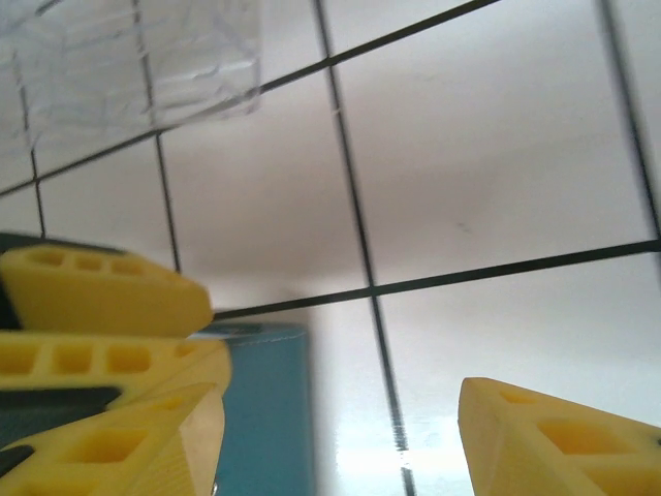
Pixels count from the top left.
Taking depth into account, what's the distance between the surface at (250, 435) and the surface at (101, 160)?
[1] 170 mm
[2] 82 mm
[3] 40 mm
1
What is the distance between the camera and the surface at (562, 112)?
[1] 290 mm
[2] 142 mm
2
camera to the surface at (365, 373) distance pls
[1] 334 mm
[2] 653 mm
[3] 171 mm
3
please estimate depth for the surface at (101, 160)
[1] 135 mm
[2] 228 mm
2
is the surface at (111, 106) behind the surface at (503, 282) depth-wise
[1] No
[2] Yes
2
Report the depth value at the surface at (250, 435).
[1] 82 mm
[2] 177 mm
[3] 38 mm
2
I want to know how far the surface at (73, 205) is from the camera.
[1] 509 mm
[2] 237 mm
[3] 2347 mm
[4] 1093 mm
2
